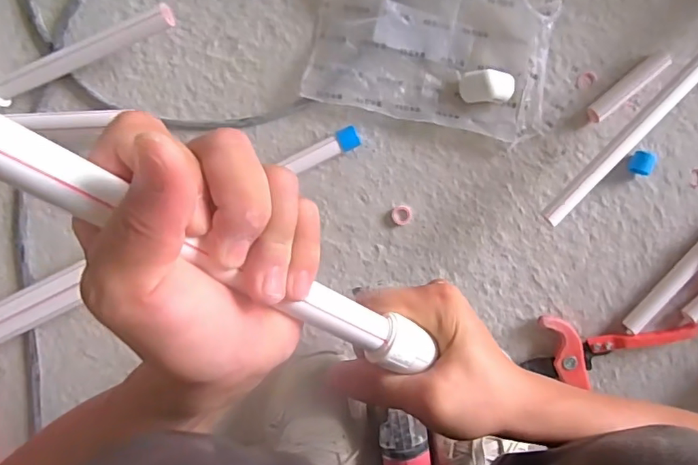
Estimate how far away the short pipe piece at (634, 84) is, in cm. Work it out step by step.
Opposite edges: (588, 121), (670, 53)
Physical size ≈ 11.1 cm
Size in the image = √((670 − 588)² + (121 − 53)²) = 107 px
Focal length ≈ 510 px
Distance = focal length × physical size / size in the image = 510 × 11.1 / 107 = 52.9 cm
